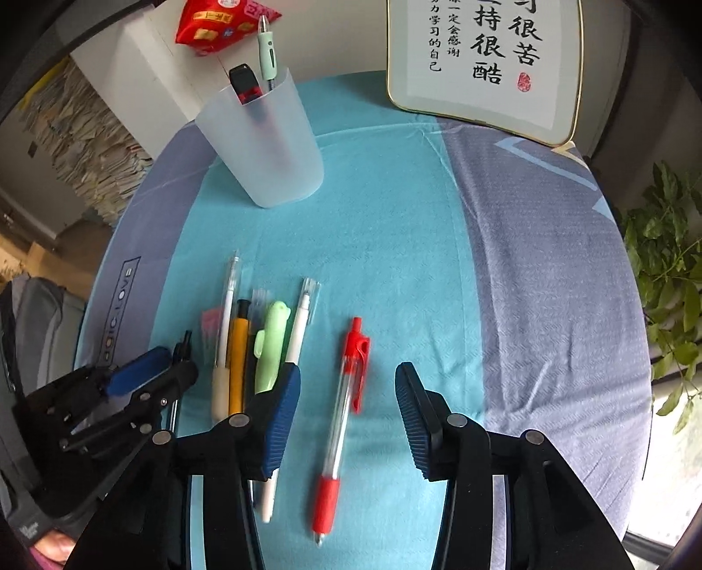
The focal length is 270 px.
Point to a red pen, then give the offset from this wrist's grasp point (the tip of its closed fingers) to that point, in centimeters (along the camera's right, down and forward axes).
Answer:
(342, 411), offset (-0.5, 2.3, 0.7)

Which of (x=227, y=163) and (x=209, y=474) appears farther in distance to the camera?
(x=227, y=163)

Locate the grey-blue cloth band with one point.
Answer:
(549, 263)

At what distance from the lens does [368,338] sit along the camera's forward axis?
0.490 ft

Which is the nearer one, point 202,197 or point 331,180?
point 331,180

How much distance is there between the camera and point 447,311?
0.148 metres

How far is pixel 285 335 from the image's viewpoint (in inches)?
6.32

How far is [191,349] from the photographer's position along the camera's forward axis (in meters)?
0.173

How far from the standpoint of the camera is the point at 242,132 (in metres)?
0.132

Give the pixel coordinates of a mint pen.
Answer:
(266, 52)

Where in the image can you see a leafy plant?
(666,271)

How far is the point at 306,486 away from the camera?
12.6cm

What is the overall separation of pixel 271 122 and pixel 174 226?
0.169 metres

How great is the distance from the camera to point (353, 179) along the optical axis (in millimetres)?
199

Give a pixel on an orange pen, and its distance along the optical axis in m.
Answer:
(239, 359), 0.152 m

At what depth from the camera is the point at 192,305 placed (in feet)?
0.616

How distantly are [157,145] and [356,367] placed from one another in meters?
0.860

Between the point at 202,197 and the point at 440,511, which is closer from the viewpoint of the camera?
the point at 440,511

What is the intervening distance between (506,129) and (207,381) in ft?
1.087

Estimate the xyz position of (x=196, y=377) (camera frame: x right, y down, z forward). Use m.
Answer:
(-0.104, 0.053, 0.158)

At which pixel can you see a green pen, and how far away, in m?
[270, 346], 0.151 m

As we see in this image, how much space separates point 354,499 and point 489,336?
0.118 metres

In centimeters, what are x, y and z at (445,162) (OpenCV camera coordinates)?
(7.8, -11.2, 18.9)
